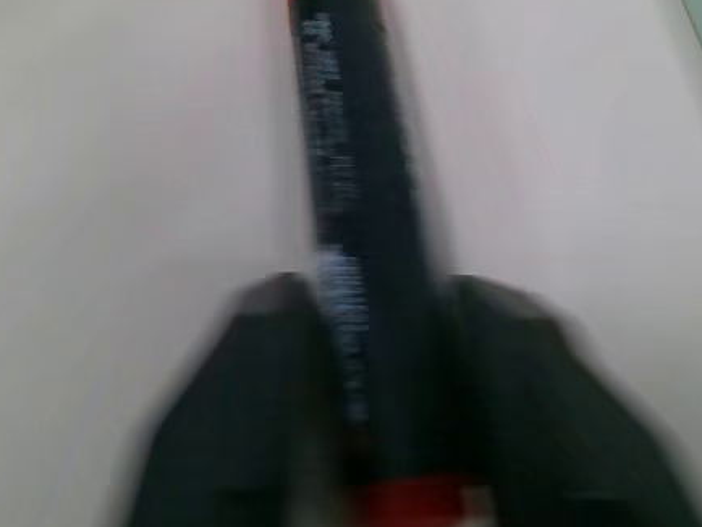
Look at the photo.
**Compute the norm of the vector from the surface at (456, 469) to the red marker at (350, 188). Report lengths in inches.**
1.6 in

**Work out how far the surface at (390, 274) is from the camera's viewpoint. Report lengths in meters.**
0.090 m

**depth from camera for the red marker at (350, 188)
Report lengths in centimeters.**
9.5 cm

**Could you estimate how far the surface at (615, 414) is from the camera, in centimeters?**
6.9 cm

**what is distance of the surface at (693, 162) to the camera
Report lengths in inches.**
5.1 in

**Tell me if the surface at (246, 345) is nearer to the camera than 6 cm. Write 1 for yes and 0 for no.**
0

